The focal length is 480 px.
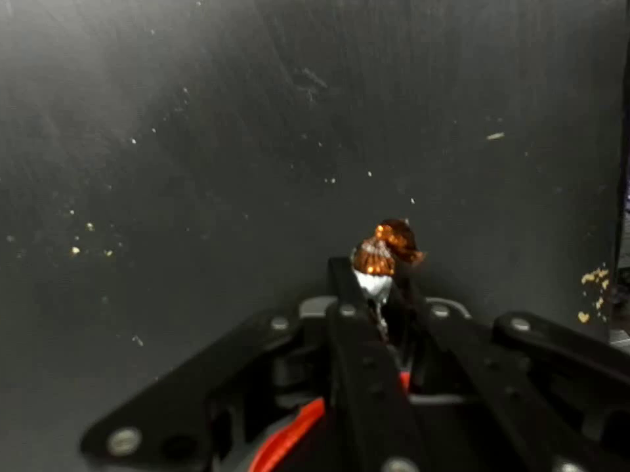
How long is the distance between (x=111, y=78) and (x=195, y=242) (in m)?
0.085

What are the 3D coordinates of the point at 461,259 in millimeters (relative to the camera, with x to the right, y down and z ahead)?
(76, 13, 261)

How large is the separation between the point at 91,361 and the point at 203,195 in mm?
122

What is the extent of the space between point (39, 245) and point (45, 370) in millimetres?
82

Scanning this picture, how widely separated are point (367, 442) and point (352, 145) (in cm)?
17.0

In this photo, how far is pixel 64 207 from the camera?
22.4 cm

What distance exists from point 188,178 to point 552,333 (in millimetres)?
164

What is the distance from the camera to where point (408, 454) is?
73 millimetres

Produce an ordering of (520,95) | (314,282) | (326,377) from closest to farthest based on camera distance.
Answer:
(326,377) → (520,95) → (314,282)

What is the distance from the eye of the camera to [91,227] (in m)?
0.230

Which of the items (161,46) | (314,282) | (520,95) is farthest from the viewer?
(314,282)

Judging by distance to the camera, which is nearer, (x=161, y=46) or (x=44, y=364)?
(x=161, y=46)

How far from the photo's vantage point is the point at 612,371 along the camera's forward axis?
0.349 feet

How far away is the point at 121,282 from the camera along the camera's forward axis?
0.245 meters

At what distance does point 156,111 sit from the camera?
210mm

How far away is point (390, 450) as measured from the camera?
2.90 inches

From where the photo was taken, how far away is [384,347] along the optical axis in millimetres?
105

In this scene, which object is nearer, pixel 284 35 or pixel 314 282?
pixel 284 35

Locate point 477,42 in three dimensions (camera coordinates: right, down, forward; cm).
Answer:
(6.9, -8.4, 21.4)

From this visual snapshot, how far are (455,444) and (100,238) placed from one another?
0.200 metres

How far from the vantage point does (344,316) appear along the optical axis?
0.409ft

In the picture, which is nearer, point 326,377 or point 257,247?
point 326,377

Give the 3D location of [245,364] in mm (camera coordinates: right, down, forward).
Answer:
(-15, 28, 102)
